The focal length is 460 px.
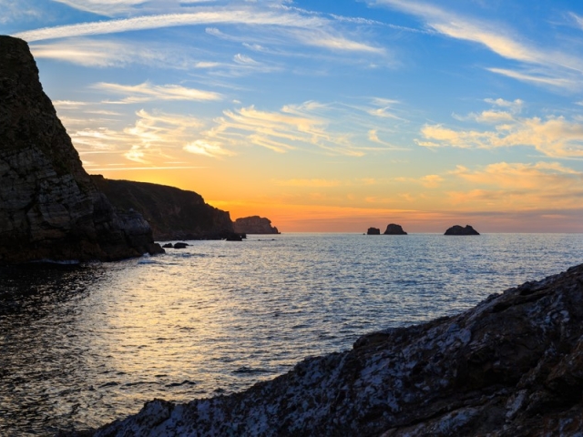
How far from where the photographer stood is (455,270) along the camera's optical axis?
239 ft

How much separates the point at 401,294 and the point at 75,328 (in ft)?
98.2

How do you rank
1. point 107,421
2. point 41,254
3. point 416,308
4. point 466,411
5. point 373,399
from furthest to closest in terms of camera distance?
point 41,254, point 416,308, point 107,421, point 373,399, point 466,411

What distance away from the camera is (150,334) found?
29.2 meters

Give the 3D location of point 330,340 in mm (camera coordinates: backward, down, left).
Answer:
(-26898, 7242, -2296)

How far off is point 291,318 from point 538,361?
2893 cm

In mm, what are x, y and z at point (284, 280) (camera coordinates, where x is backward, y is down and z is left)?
(-62025, 8496, 906)

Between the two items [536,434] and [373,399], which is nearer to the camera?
[536,434]

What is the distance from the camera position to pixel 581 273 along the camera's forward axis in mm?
7271

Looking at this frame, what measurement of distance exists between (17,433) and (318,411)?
1181cm

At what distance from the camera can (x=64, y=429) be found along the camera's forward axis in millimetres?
14838

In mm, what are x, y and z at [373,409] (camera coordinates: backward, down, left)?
(-7207, 3027, -1309)

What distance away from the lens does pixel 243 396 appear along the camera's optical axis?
897 centimetres

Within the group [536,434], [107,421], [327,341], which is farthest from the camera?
[327,341]

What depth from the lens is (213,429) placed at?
334 inches

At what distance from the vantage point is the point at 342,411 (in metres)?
7.50

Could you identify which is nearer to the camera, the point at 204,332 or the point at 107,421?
the point at 107,421

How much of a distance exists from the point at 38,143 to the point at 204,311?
53.7 metres

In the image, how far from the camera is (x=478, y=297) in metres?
44.5

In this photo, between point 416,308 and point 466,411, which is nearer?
point 466,411

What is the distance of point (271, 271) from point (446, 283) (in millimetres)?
31099

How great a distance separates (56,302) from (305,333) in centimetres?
2359

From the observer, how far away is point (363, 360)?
8.13 metres
